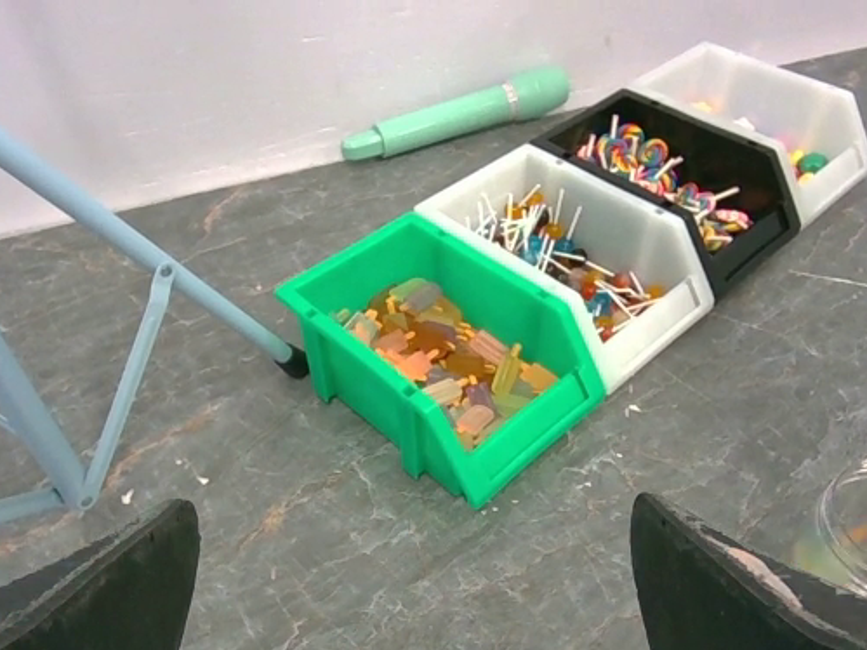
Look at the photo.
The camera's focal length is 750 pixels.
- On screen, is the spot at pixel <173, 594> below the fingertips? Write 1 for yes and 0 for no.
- 1
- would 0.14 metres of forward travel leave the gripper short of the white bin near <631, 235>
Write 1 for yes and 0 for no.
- 1
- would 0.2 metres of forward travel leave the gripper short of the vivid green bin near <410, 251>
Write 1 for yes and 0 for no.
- 1
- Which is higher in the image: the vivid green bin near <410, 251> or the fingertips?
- the vivid green bin near <410, 251>
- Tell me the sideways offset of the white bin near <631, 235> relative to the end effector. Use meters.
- 0.155 metres to the right
